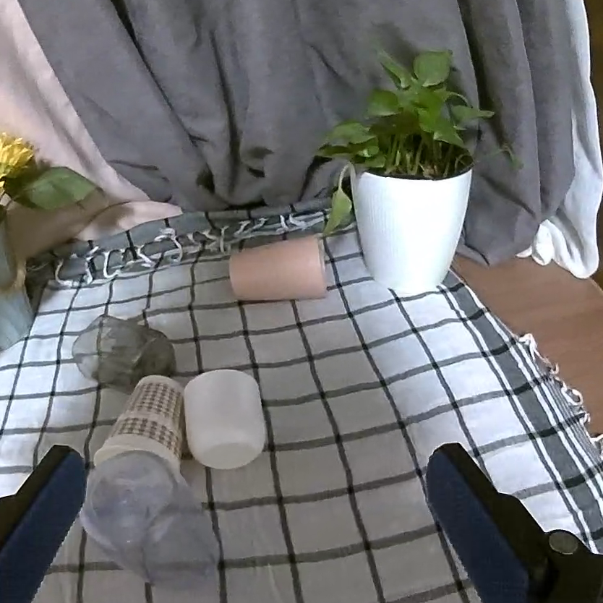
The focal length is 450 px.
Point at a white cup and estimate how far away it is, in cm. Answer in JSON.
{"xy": [222, 401], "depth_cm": 35.5}
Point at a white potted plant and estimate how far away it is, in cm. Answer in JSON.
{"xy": [411, 156], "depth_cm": 44.2}
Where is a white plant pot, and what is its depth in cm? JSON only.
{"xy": [411, 221], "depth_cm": 43.5}
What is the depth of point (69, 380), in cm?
48.2
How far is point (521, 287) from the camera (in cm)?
48.8
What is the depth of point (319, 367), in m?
0.44
